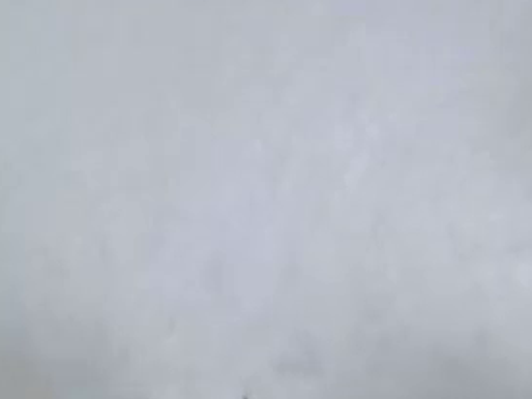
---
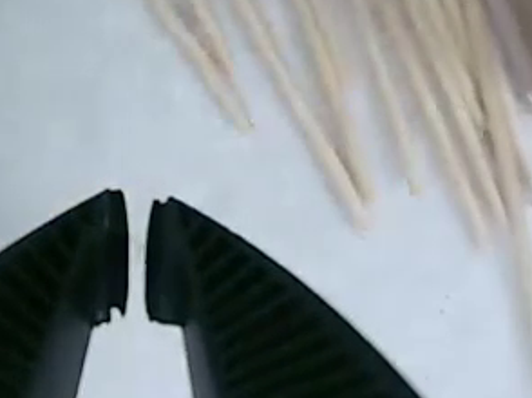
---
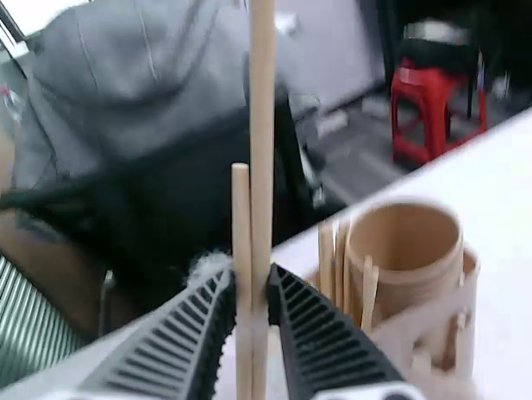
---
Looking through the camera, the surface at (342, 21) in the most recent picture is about 254.9 cm away.
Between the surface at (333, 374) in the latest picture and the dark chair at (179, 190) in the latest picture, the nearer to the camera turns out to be the surface at (333, 374) in the latest picture.
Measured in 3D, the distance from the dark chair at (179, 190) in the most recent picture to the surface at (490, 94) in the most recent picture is 223.8 cm.
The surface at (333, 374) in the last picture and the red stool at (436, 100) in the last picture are 178.8 cm apart.
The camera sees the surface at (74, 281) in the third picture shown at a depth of 117.1 cm.
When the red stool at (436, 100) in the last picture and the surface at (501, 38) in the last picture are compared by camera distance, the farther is the surface at (501, 38) in the last picture.
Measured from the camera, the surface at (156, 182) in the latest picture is 67.1 cm away.
